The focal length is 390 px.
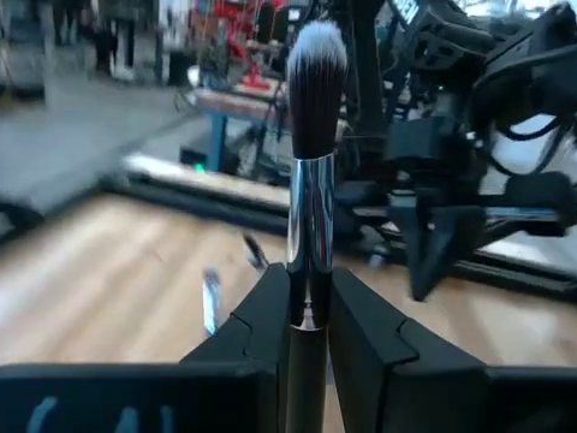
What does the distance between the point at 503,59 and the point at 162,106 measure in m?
4.87

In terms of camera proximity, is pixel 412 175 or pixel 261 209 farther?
pixel 261 209

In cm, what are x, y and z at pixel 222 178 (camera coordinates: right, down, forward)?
(-12.4, -7.1, 73.2)

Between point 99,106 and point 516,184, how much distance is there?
4666 mm

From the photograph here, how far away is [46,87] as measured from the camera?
4405mm

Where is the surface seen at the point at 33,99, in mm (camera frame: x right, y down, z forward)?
(-2635, -1208, 3912)

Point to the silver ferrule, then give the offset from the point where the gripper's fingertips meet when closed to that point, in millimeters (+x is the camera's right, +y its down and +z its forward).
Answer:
(308, 315), offset (-2, 4, -13)

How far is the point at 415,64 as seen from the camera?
15.49 inches

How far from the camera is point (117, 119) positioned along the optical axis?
12.853 ft

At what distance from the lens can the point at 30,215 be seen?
1.457 feet

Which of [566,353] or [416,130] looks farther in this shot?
[566,353]

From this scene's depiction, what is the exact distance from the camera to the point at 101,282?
400 millimetres

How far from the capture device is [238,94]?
66.22 inches

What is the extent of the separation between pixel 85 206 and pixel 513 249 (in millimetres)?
644

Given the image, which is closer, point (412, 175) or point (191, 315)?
point (412, 175)

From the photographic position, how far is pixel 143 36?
474.3 cm

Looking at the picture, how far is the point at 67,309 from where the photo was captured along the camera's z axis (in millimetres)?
355

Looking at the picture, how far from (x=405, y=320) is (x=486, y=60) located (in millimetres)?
350
